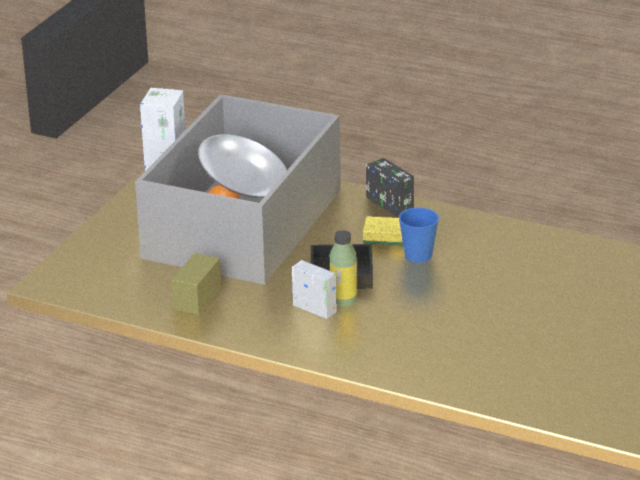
The distance of the sponge seen at (382, 231) from the spot at (179, 244) is about 0.39 m.
The distance from the camera to the sponge seen at (382, 231) is 3.95 m.
The vector from the spot at (374, 175) to the cup seen at (418, 233) has a length of 0.25 m.
